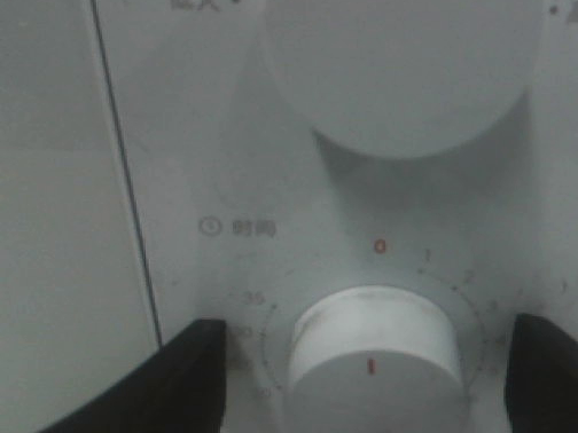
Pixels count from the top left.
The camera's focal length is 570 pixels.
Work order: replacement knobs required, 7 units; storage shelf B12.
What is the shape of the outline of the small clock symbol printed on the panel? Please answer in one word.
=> Circular
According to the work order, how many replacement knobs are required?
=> The work order requires 7 units.
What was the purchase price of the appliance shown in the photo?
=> Cannot be determined from the photo.
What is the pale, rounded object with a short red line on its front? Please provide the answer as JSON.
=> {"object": "control knob"}
